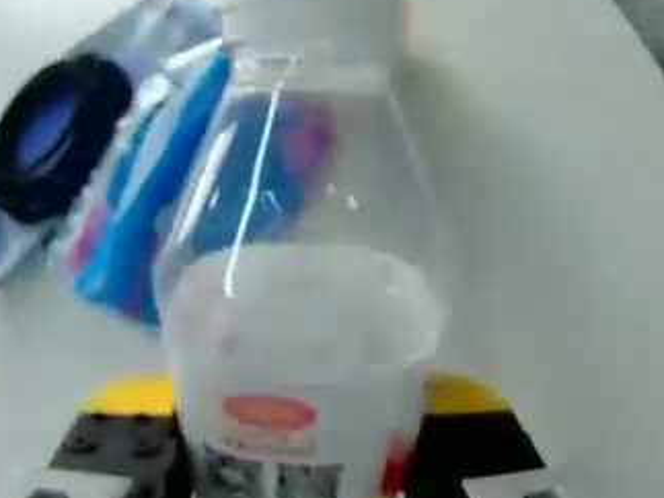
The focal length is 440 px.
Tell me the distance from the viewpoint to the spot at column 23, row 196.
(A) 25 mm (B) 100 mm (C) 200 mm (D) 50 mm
(C) 200 mm
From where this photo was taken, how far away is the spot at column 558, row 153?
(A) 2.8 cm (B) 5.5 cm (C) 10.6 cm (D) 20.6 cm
(D) 20.6 cm
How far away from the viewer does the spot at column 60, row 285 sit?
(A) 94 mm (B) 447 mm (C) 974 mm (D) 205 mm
(D) 205 mm
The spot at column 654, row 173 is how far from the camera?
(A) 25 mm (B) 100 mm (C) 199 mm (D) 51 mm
(C) 199 mm
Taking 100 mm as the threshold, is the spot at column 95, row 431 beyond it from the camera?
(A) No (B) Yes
(A) No
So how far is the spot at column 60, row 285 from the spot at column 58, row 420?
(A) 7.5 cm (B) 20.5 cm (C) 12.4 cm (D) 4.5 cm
(A) 7.5 cm
